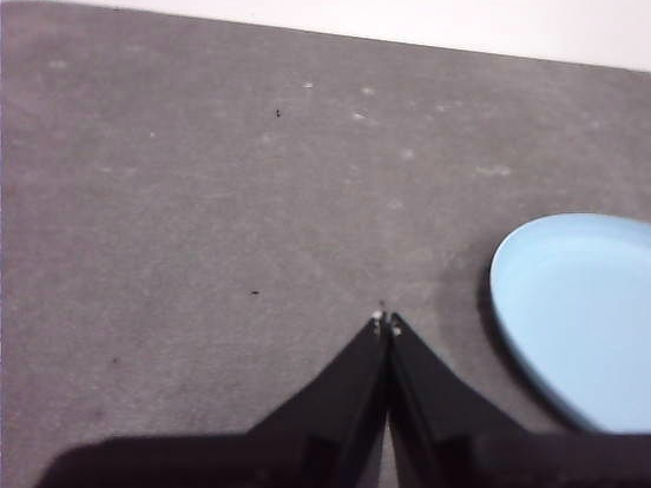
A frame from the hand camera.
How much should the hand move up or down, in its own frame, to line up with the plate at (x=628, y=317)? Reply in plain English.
In the end effector's frame, the vertical correction needed to align with the plate at (x=628, y=317) is 9.9 centimetres down.
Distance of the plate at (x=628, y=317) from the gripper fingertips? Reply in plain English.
Measured at the fingertips, my distance to the plate is 25.2 centimetres.
